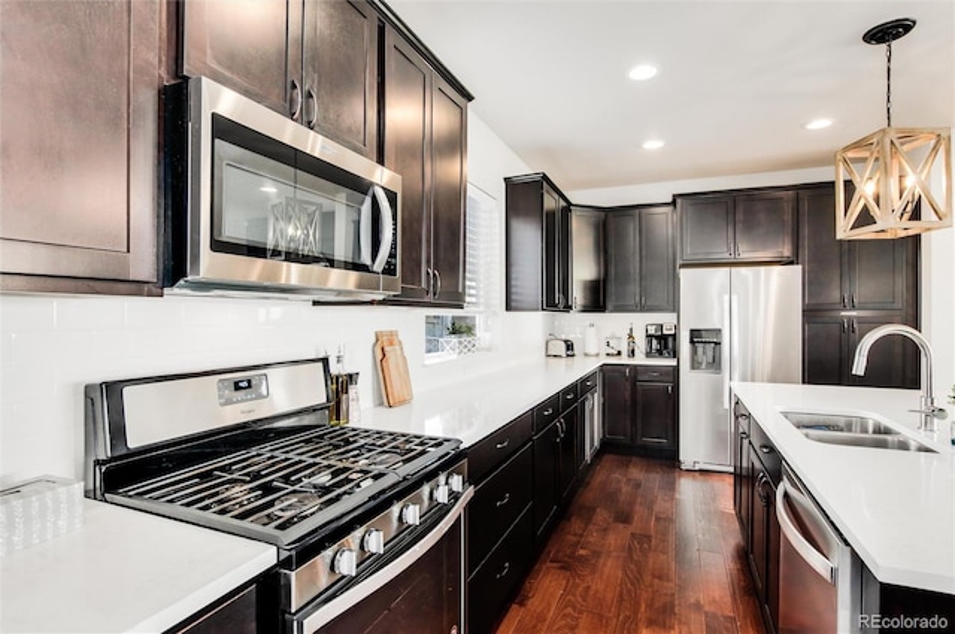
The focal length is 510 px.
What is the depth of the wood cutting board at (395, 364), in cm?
234.4
